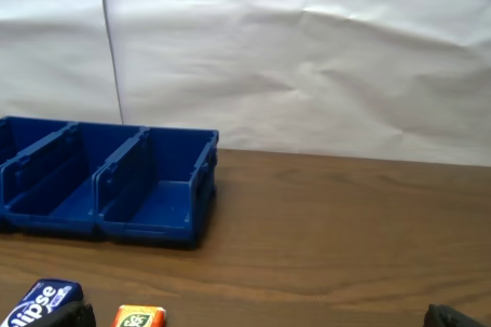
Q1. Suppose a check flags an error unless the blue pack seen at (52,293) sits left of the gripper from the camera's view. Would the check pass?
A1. yes

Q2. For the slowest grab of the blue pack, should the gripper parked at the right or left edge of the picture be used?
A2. right

